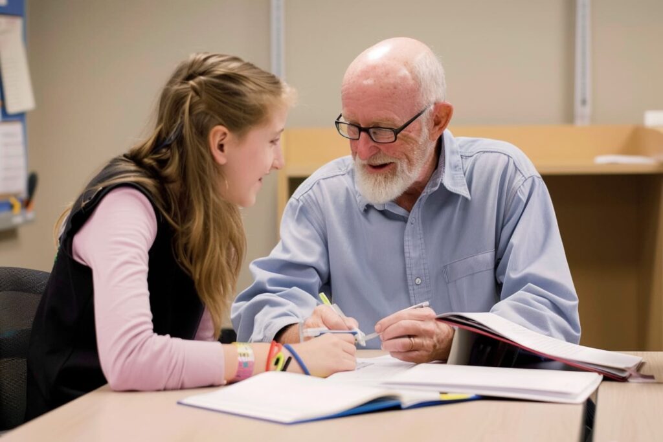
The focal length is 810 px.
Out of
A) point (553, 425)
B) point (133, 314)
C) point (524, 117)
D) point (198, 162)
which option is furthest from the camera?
point (524, 117)

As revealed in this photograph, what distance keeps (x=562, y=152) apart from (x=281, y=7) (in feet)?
4.51

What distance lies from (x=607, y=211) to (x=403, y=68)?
6.00 ft

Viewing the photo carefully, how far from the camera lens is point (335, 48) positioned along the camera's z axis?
3572 mm

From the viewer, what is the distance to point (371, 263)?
181 cm

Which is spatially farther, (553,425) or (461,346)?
(461,346)

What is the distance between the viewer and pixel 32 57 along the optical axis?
3754 millimetres

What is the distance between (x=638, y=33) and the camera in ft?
11.1

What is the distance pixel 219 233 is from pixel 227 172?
126mm

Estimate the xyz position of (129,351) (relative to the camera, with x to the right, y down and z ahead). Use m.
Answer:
(-0.28, 0.18, 1.12)

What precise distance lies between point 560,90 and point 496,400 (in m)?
2.59

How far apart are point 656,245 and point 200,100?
2147mm

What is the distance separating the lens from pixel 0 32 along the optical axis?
321 cm

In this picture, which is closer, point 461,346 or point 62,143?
point 461,346

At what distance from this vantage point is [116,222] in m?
1.21

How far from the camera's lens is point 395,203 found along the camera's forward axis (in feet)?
6.01

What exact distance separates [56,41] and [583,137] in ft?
7.90

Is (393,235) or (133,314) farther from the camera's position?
(393,235)

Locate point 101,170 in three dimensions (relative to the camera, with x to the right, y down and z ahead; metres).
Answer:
(-0.38, -0.08, 1.35)

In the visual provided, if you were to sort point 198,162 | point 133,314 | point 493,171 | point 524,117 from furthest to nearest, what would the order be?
point 524,117 → point 493,171 → point 198,162 → point 133,314

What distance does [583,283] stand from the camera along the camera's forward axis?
333 centimetres

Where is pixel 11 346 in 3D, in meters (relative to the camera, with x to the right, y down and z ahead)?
(-0.58, 0.23, 1.46)

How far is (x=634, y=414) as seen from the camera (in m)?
1.03
